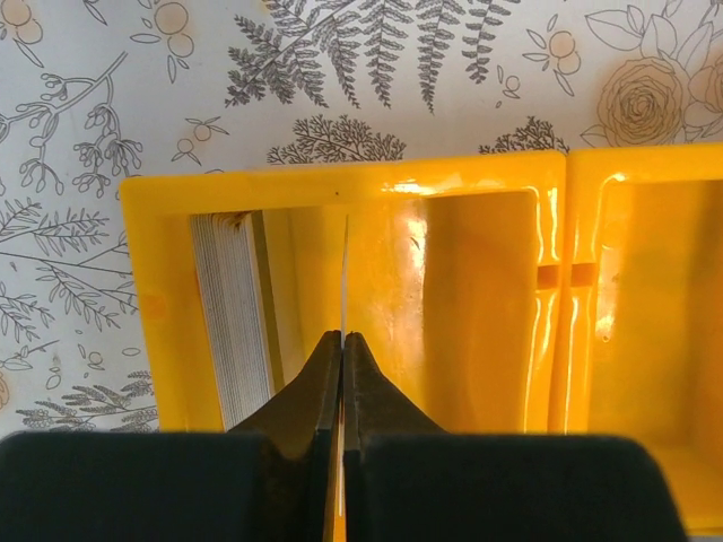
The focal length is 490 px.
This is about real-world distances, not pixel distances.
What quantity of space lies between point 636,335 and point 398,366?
0.116 metres

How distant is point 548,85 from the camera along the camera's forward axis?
0.204 metres

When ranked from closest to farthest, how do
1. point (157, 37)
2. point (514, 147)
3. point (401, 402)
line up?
1. point (401, 402)
2. point (157, 37)
3. point (514, 147)

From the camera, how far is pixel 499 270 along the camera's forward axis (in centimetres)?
16.7

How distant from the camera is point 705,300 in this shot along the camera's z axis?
0.228m

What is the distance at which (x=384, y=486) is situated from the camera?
3.2 centimetres

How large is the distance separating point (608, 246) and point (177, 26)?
0.204m

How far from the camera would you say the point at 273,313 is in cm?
18.0

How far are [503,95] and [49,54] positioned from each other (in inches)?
7.18

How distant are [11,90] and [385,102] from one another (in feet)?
0.489

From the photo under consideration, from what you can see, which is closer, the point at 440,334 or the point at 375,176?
the point at 375,176

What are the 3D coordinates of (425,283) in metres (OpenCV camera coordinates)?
(0.028, 0.006, 0.219)

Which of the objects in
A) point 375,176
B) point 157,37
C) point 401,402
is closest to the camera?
point 401,402

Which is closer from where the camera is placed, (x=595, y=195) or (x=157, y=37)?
(x=595, y=195)

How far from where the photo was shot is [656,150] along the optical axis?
0.438ft

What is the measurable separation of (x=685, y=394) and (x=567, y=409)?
0.138 metres

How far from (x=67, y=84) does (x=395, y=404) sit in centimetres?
18.8

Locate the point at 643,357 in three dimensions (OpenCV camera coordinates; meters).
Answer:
(0.137, 0.042, 0.237)

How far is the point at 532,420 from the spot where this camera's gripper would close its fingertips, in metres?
0.065

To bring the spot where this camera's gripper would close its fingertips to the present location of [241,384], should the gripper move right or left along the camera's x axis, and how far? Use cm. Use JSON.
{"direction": "left", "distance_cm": 3.6}

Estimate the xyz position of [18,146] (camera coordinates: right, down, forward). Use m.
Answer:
(-0.140, -0.051, 0.193)

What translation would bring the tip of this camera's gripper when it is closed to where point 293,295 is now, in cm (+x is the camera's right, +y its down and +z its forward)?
(-2.4, -1.0, 5.9)

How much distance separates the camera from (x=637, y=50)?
0.666 ft

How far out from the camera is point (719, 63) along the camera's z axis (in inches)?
8.16

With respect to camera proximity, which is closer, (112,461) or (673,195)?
(112,461)

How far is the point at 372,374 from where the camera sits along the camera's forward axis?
0.342 feet

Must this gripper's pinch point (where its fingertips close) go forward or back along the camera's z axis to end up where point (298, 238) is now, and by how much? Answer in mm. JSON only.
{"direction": "forward", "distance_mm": 60}
